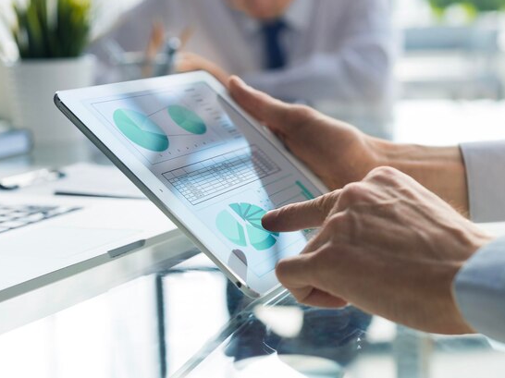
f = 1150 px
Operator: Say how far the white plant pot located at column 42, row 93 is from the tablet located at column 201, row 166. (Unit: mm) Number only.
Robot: 779
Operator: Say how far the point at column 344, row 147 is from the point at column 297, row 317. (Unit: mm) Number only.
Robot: 324
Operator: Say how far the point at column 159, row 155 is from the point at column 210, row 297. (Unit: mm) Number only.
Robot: 123
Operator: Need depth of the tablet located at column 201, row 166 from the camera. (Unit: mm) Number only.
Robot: 969
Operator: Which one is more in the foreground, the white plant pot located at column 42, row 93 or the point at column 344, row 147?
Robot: point at column 344, row 147
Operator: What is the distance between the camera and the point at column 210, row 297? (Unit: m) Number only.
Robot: 0.941
